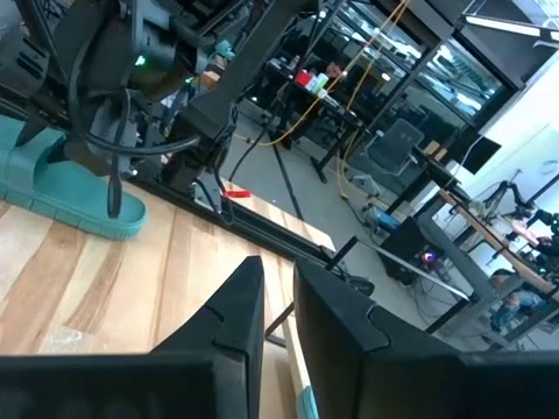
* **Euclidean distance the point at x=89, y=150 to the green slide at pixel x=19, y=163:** 0.11 m
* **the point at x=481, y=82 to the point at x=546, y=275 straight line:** 2.70 m
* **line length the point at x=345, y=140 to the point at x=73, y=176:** 4.50 m
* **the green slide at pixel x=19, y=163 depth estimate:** 0.37 m
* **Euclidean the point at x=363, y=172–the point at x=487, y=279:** 2.07 m
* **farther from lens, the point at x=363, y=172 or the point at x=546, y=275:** the point at x=363, y=172
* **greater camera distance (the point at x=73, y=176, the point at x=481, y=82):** the point at x=481, y=82
